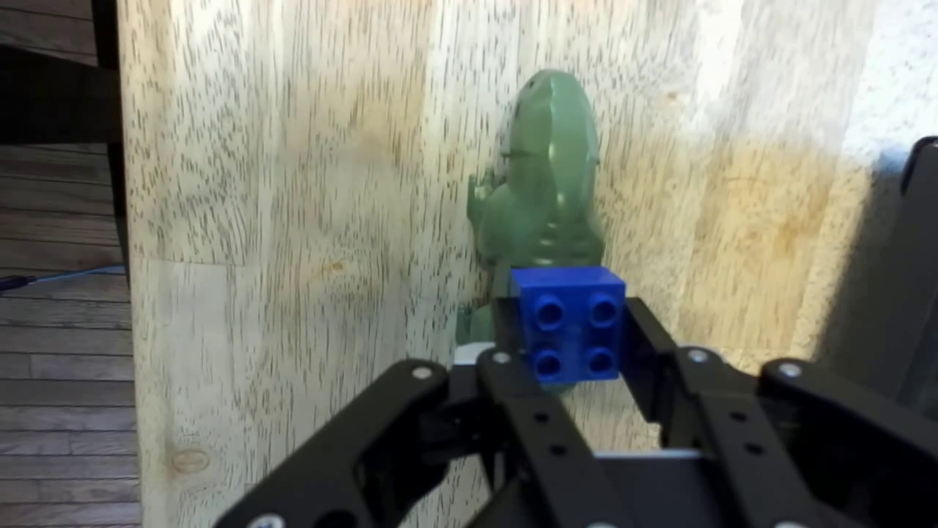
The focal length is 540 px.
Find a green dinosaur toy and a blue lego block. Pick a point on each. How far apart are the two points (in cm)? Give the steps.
Green dinosaur toy: pixel (532, 215), depth ≈ 18.0 cm
Blue lego block: pixel (571, 298), depth ≈ 15.7 cm
Gap in the image plane ≈ 2.8 cm
Depth gap = 18.0 - 15.7 = 2.3 cm
Straight-line distance = √(gap in the image plane² + depth gap²) = √(2.8² + 2.3²) = 3.6 cm
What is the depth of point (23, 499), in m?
1.163
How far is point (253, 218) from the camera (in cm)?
21.2
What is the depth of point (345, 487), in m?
0.086
